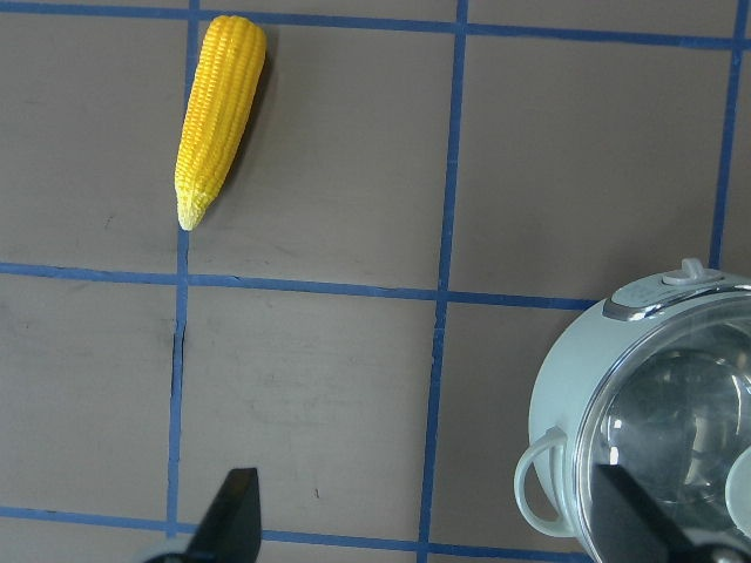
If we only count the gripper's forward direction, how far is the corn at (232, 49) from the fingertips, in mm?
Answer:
306 mm
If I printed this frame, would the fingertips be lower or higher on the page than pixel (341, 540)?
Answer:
Higher
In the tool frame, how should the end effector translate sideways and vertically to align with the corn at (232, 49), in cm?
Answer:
Left 13.2 cm / up 21.7 cm
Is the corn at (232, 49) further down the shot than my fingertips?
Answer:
No
